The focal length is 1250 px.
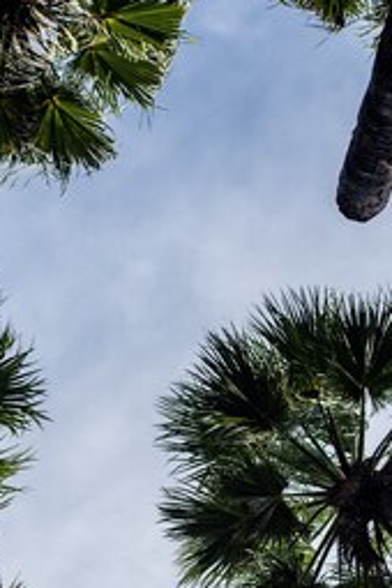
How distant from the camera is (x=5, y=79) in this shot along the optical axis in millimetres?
9874

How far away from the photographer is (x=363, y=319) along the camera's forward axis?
33.2ft

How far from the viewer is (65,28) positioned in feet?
30.1

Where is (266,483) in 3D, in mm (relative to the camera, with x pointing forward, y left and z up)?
(10370, -588, -1576)

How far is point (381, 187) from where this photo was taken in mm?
5888

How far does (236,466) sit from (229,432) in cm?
32

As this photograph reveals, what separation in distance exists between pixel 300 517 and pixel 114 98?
388cm

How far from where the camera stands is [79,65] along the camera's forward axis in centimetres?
1058

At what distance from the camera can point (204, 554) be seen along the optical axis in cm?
1056

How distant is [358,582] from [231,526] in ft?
3.89

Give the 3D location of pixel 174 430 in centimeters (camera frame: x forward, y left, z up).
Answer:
(1060, 19, -116)

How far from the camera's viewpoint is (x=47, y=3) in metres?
8.88

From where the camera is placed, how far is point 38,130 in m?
10.6

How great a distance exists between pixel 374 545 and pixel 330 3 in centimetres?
440

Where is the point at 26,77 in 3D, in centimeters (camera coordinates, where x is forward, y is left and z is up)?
(989, 131, 166)

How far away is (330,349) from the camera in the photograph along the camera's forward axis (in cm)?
1024
